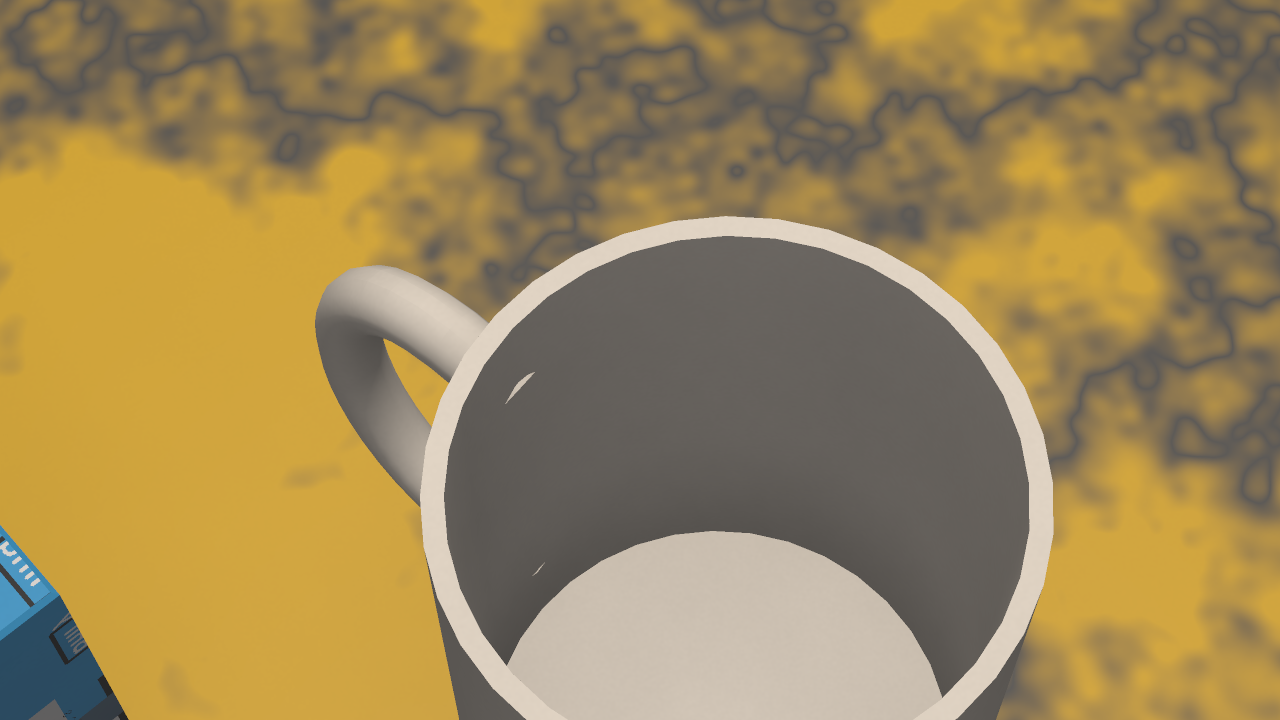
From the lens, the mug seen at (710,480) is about 16.2 in away.
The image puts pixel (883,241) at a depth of 18.0 in.
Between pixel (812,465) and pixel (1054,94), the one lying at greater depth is pixel (1054,94).
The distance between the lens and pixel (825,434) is 15.2 in.
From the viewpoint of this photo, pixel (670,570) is 16.8 in away.
